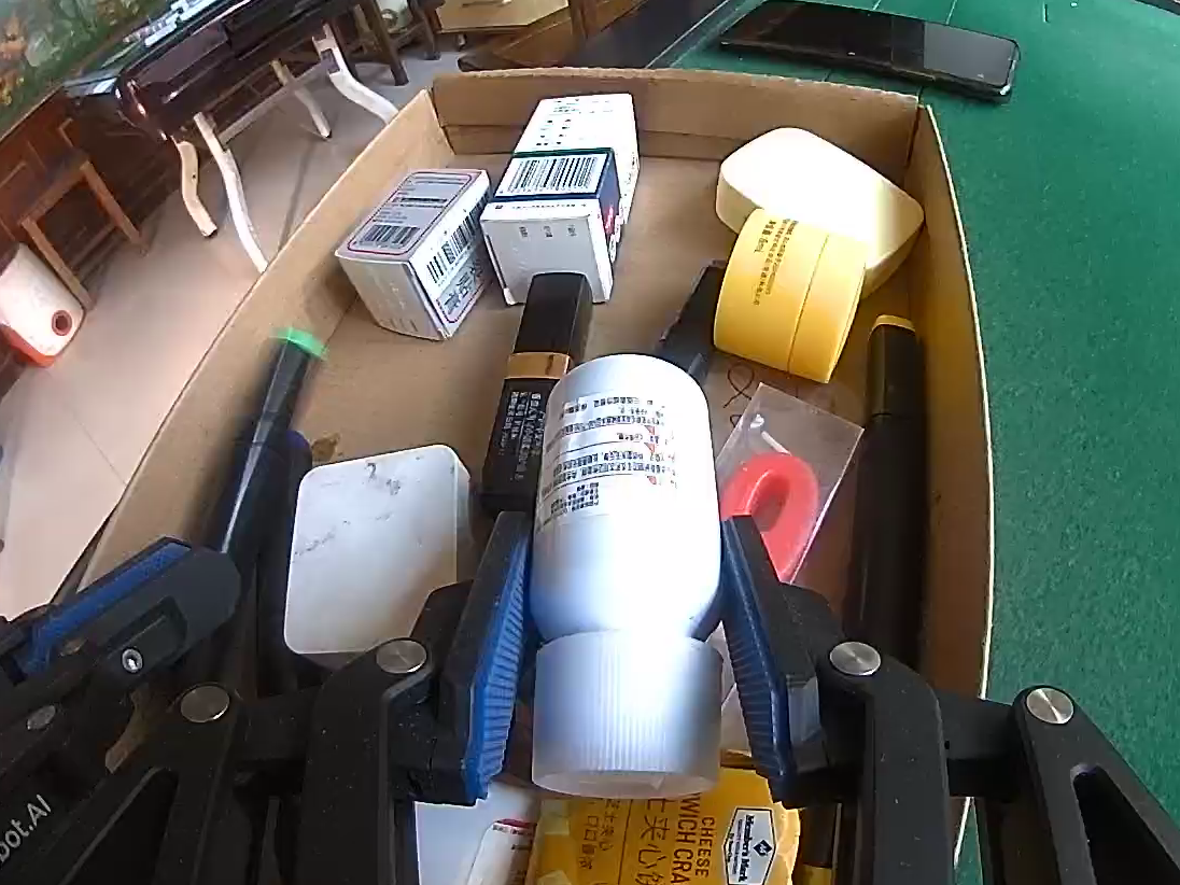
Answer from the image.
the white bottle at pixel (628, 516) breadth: 30 mm.
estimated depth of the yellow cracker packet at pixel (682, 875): 84 mm.
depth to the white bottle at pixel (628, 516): 101 mm.
